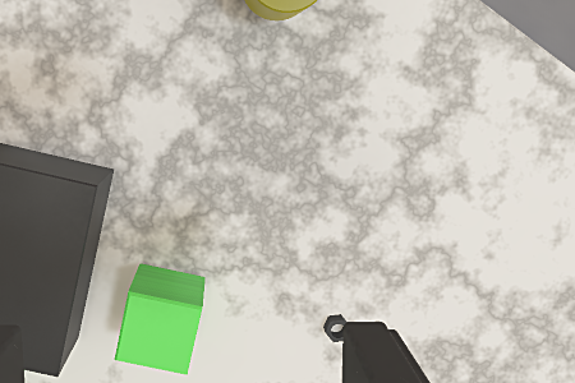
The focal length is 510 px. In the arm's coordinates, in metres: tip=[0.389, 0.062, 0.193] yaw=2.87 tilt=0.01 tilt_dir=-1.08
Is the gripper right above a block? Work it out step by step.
Block: at (161, 319)
Going straight down, the gripper lands at: (205, 201)
Error right in the picture ≈ -0.021 m
Error up in the picture ≈ -0.049 m
Picture right, in the arm's axes = (cos(yaw), sin(yaw)) = (cos(2.87), sin(2.87)) = (-0.963, 0.268)
Picture up, in the arm's axes = (-sin(yaw), cos(yaw)) = (-0.268, -0.963)
Move = error right × picture right + error up × picture up = -0.021 × (-0.963, 0.268) + (-0.049) × (-0.268, -0.963) = (0.033, 0.042) m
Goal = tip + move = (0.389, 0.062) + (0.033, 0.042) = (0.422, 0.104) m
Length of the move = √(0.033² + 0.042²) = 0.053 m
Lined up (within 0.02 m)? 0.053 ≥ 0.02, so no
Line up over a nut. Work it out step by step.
Nut: at (331, 323)
Going straight down, the gripper lands at: (205, 201)
Error right in the picture ≈ 0.071 m
Error up in the picture ≈ -0.069 m
Picture right, in the arm's axes = (cos(yaw), sin(yaw)) = (cos(2.87), sin(2.87)) = (-0.963, 0.268)
Picture up, in the arm's axes = (-sin(yaw), cos(yaw)) = (-0.268, -0.963)
Move = error right × picture right + error up × picture up = 0.071 × (-0.963, 0.268) + (-0.069) × (-0.268, -0.963) = (-0.050, 0.085) m
Goal = tip + move = (0.389, 0.062) + (-0.050, 0.085) = (0.339, 0.147) m
Length of the move = √((-0.050)² + 0.085²) = 0.099 m
Already lined up (within 0.02 m)? 0.099 ≥ 0.02, so no
